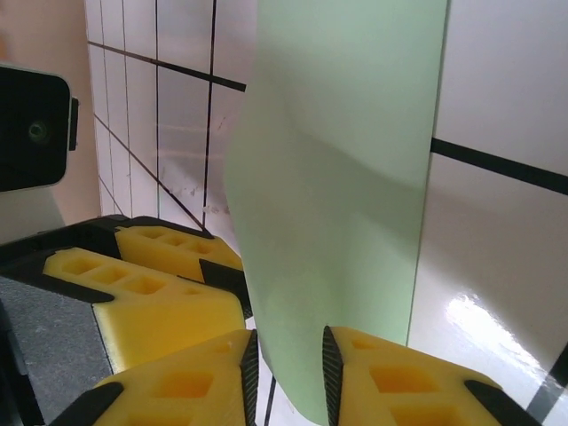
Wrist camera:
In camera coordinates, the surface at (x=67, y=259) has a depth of 11.3 centimeters.
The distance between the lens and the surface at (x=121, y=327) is 9.1 centimeters.
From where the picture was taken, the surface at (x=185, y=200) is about 27.0 centimeters away.
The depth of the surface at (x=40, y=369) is 10.0 centimeters.
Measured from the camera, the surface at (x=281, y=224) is 16.8 centimeters away.
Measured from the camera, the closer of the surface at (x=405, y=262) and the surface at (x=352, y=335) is the surface at (x=352, y=335).
